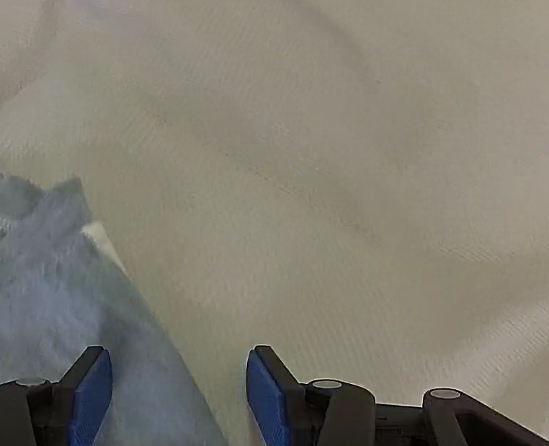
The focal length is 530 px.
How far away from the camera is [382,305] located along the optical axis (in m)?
0.165

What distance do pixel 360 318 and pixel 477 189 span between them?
0.227 ft

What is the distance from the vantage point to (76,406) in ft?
0.296

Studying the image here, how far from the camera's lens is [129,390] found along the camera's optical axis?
13.2cm

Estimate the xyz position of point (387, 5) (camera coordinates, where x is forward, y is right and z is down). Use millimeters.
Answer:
(232, 56, -100)

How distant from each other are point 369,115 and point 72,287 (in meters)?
0.124

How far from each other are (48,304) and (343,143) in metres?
0.115

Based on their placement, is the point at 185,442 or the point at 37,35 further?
the point at 37,35

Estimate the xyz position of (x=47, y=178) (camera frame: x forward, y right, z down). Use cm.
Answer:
(17.2, -7.7, -1.6)

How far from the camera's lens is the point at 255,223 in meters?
0.173

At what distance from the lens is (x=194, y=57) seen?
0.205 meters

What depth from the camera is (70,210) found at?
0.160 m

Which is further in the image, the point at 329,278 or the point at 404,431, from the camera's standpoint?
the point at 329,278

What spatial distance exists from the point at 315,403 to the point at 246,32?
16.3 cm

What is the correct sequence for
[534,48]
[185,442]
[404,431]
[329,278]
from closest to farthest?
1. [404,431]
2. [185,442]
3. [329,278]
4. [534,48]

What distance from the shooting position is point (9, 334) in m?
0.131

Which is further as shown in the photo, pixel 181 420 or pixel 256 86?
pixel 256 86

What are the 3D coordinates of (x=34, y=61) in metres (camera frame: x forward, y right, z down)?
(0.196, -0.096, -0.067)

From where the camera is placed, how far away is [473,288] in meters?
0.171

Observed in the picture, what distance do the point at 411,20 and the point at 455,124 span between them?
0.059 metres

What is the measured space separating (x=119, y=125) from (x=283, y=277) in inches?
3.17

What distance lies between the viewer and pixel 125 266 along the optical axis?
6.32 inches

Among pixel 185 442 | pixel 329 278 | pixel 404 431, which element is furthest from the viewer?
pixel 329 278
